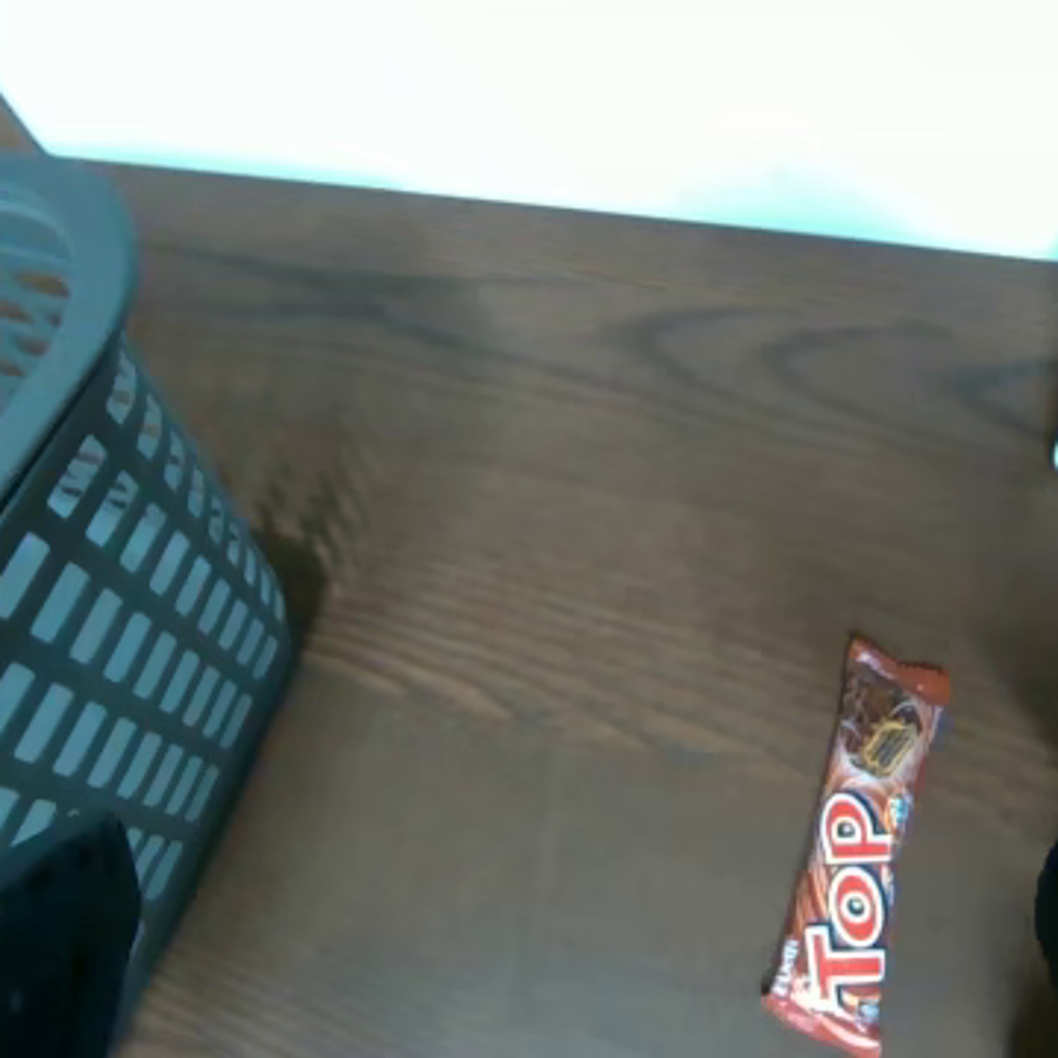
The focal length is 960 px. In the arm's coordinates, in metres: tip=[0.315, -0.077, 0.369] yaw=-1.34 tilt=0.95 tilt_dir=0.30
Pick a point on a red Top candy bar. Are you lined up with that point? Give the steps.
Red Top candy bar: at (897, 695)
Where the gripper would land if lowered vertically: (656, 1000)
Gap right in the picture ≈ 0.122 m
Gap up in the picture ≈ 0.134 m
Picture right, in the arm's axes = (cos(yaw), sin(yaw)) = (cos(-1.34), sin(-1.34)) = (0.229, -0.973)
Picture up, in the arm's axes = (-sin(yaw), cos(yaw)) = (0.973, 0.229)
Move = gap right × picture right + gap up × picture up = 0.122 × (0.229, -0.973) + 0.134 × (0.973, 0.229) = (0.158, -0.088) m
New position = tip + move = (0.315, -0.077) + (0.158, -0.088) = (0.473, -0.165) m
Distance to move = √(0.158² + (-0.088)²) = 0.181 m
Lined up (within 0.02 m)? 0.181 ≥ 0.02, so no
